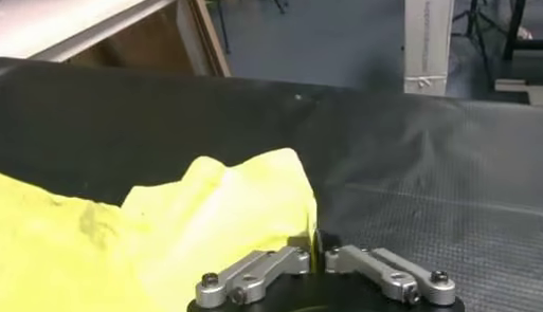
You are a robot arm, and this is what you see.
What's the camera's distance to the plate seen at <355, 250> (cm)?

not in view

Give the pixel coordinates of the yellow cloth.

<114, 254>

